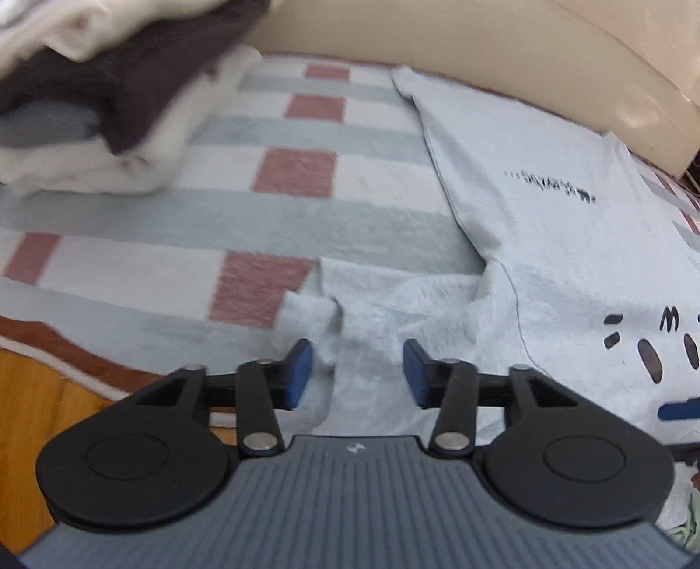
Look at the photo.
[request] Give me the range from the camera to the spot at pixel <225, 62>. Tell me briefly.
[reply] Seen from the camera, the spot at pixel <225, 62> lies at a depth of 289 millimetres.
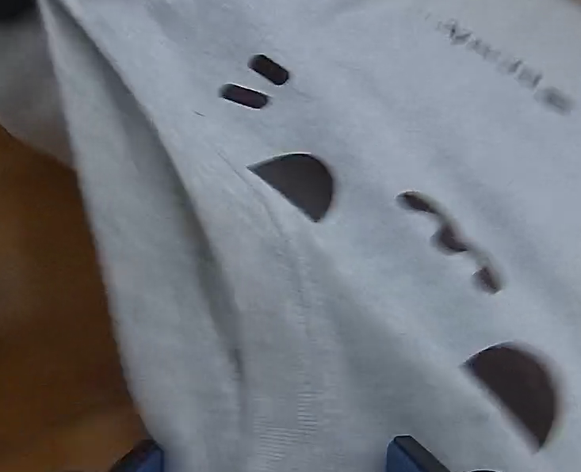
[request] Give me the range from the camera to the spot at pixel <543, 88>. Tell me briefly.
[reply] Seen from the camera, the spot at pixel <543, 88> lies at a depth of 386 millimetres.
